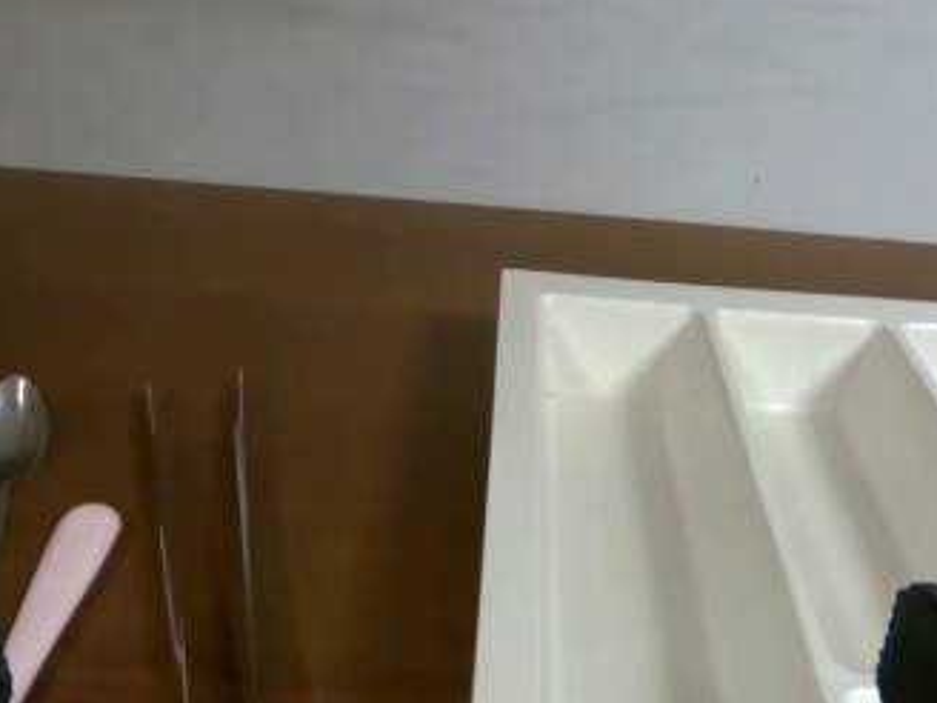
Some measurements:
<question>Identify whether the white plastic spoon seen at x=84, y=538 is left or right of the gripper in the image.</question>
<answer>left</answer>
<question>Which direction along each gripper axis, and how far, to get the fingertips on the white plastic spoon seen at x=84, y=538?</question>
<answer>133 millimeters to the left; 148 millimeters down; 192 millimeters forward</answer>
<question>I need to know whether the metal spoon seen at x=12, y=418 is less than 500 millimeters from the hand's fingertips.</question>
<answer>Yes</answer>
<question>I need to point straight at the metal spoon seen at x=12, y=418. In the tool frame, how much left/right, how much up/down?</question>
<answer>177 millimeters to the left; 131 millimeters down</answer>
